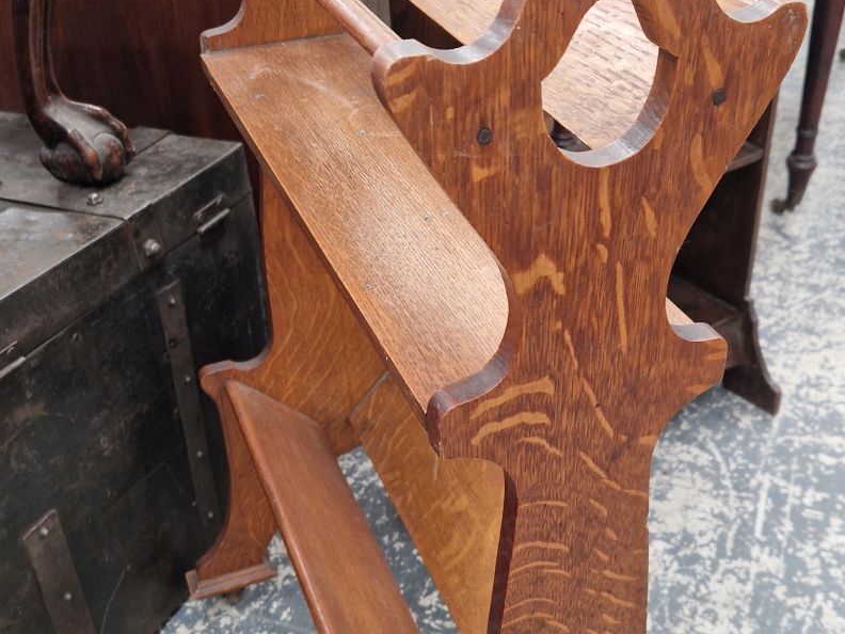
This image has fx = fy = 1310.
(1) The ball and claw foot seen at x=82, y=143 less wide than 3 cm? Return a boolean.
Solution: false
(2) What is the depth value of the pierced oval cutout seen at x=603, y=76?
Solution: 79.5 cm
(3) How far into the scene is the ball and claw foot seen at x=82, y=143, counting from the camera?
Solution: 118.1 cm
